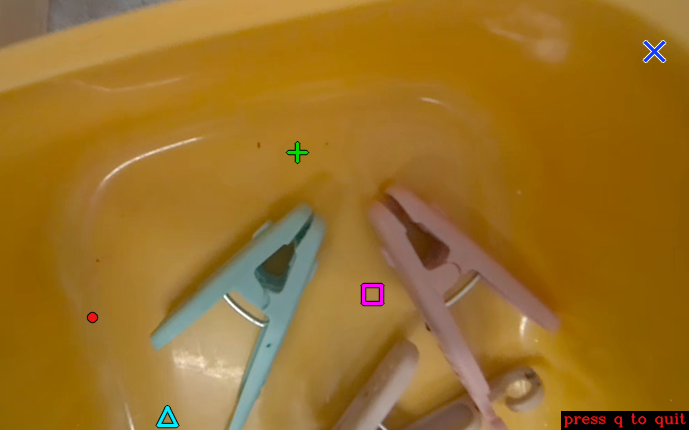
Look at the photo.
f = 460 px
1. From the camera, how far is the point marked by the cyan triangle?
13.9 cm
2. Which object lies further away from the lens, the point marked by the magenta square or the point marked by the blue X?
the point marked by the magenta square
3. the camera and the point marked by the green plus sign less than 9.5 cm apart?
no
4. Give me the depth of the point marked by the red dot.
13.0 cm
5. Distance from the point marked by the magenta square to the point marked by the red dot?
8.4 cm
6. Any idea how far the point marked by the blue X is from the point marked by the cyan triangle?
14.6 cm
